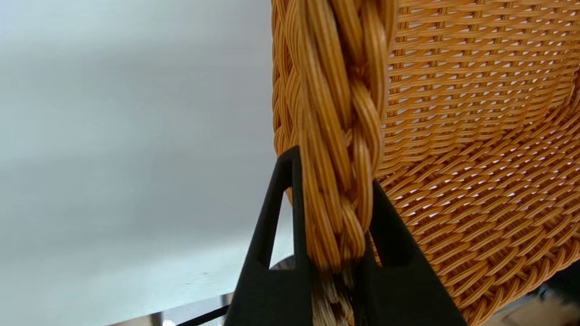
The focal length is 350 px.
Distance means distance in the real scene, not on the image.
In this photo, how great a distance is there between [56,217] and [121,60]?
0.11m

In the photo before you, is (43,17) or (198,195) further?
(198,195)

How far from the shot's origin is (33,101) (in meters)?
0.20

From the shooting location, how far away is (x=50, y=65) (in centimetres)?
20.0

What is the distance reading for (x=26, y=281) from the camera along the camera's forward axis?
0.769 ft

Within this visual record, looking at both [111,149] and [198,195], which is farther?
[198,195]

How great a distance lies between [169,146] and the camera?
9.54 inches

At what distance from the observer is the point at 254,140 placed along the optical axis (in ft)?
0.87

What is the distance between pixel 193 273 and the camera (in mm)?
284

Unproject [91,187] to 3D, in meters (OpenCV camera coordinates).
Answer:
(-0.129, 0.016, 0.231)

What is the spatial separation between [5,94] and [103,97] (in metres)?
0.05

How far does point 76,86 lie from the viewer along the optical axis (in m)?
0.21

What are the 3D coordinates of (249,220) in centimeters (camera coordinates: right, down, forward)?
(-3.3, 4.7, 28.9)

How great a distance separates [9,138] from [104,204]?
2.56 inches

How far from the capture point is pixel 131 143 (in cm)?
23.2

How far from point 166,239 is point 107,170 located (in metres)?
0.07

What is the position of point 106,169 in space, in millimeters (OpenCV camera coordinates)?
(-119, 4, 231)

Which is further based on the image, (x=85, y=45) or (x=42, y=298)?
(x=42, y=298)

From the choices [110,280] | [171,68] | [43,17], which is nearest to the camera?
[43,17]

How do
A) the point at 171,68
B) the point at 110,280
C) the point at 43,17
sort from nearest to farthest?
the point at 43,17 → the point at 171,68 → the point at 110,280

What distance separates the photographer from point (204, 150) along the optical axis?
25.3cm

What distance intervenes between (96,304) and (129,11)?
0.21 meters

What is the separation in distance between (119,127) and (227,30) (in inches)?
3.64
